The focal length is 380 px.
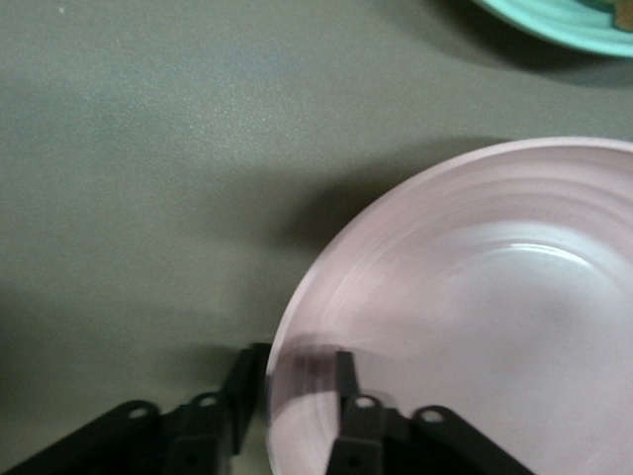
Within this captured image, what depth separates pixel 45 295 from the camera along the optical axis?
0.15m

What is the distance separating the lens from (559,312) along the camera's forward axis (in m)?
0.15

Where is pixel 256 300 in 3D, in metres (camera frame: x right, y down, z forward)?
(-0.025, 0.023, 0.153)

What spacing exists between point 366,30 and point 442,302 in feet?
0.35

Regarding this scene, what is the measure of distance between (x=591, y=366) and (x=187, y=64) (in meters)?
0.20

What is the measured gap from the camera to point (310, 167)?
143 mm

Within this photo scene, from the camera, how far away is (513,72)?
0.14m

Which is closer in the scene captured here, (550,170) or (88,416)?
(550,170)

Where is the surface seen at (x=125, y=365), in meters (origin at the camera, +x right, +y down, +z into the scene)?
(-0.081, 0.051, 0.158)

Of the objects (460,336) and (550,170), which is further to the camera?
(460,336)

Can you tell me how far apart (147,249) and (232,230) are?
0.03m

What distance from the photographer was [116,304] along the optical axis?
0.15 metres

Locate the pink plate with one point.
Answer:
(475, 317)

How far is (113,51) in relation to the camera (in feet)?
0.44

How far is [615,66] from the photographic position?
13.6cm

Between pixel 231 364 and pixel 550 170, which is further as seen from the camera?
pixel 231 364

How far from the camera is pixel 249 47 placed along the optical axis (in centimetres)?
13.4

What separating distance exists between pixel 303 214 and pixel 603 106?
117 millimetres
